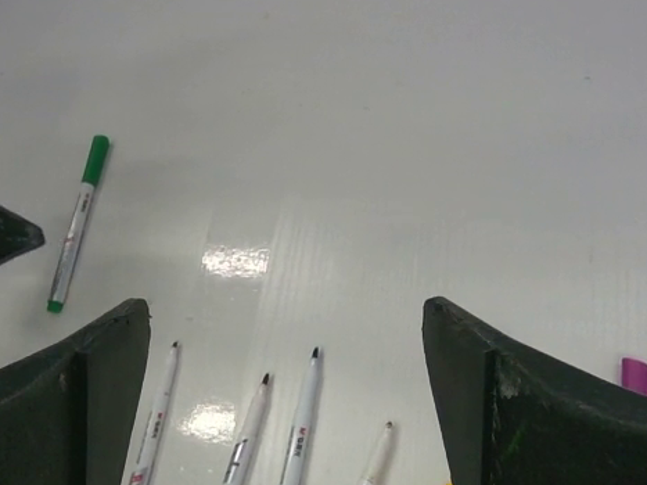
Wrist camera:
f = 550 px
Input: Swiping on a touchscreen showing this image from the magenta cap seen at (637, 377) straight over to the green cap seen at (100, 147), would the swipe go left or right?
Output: left
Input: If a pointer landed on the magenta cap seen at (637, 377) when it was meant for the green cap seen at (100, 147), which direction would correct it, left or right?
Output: left
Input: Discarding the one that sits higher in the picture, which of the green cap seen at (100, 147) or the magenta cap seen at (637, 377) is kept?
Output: the magenta cap
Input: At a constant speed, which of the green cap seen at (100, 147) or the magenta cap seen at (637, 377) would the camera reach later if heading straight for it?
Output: the green cap
